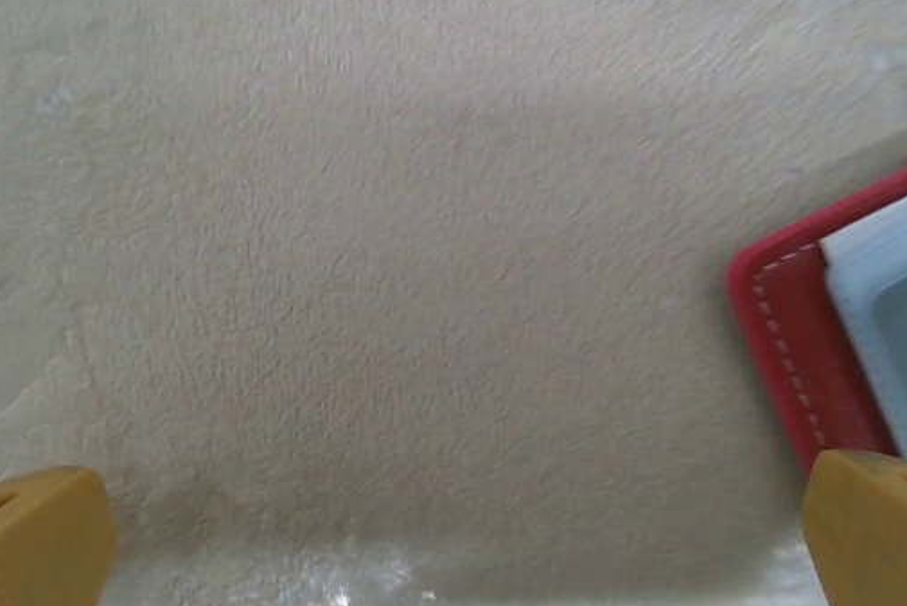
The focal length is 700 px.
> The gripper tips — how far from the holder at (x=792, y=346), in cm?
Close to 5.2 cm.
